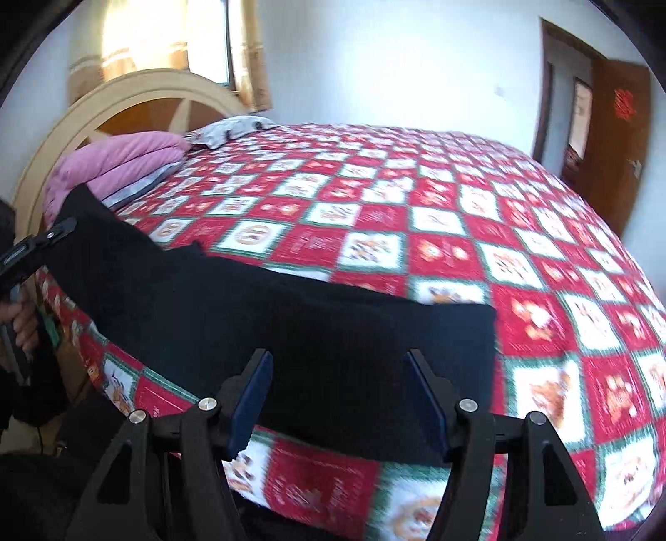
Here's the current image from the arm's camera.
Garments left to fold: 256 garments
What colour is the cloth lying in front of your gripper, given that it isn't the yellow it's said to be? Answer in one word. Black
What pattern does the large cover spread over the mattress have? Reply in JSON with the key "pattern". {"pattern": "checkered"}
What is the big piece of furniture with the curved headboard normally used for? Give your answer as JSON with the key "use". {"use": "sleeping"}
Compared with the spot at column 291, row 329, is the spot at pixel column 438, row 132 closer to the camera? No.
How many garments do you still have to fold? 256 garments
